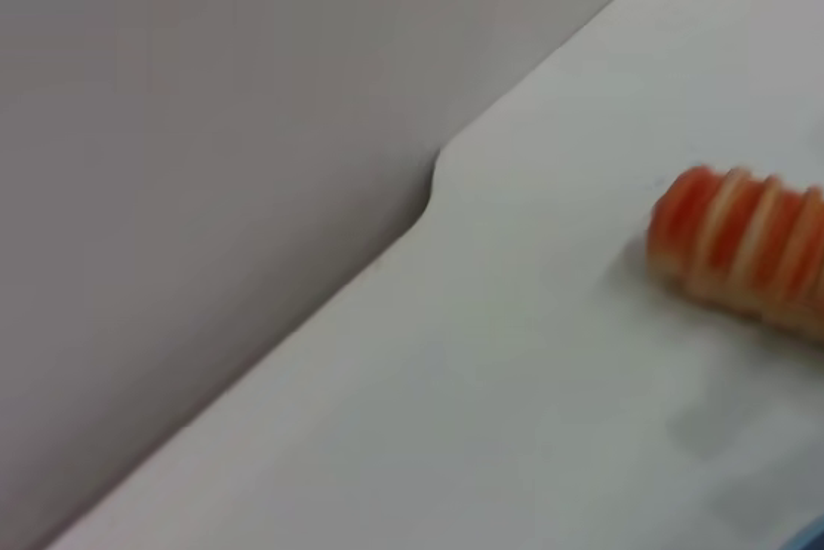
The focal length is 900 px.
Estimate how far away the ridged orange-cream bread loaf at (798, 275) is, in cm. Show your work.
Physical size: about 5.6 cm
Edges: (784, 329), (822, 192)
Apparent size = sqrt((822 - 784)^2 + (329 - 192)^2) = 142 px
Depth = focal length * physical size / apparent size = 900 * 5.6 / 142 = 35.5 cm
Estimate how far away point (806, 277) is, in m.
0.332
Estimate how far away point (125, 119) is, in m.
0.282
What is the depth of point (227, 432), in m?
0.337
